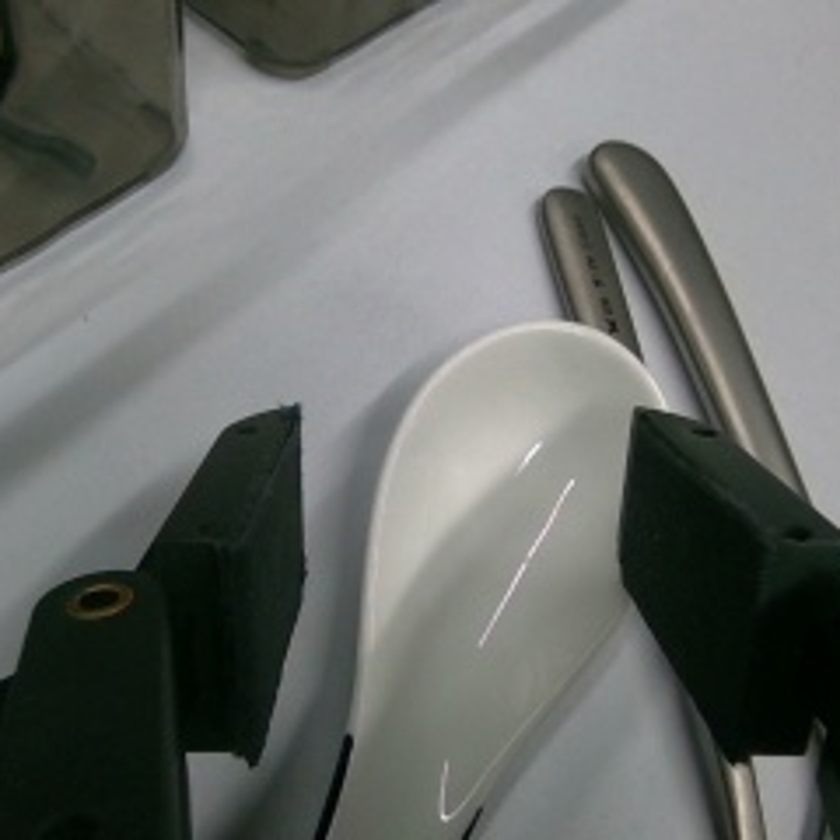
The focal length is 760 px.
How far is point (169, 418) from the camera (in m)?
0.122
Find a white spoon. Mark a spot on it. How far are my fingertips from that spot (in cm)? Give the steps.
Where the fingertips would meet: pixel (463, 470), depth: about 11.4 cm
White spoon: pixel (495, 596), depth: about 10.6 cm
Ahead = object depth - fingertip depth = 10.6 - 11.4 = -0.8 cm
Right of the fingertips: about 0.4 cm
Down from the fingertips: about 1.7 cm
Total distance = sqrt(ahead^2 + right^2 + down^2) = sqrt((-0.8)^2 + 0.4^2 + 1.7^2) = 1.9 cm
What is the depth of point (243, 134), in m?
0.153
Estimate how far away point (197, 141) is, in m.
0.150
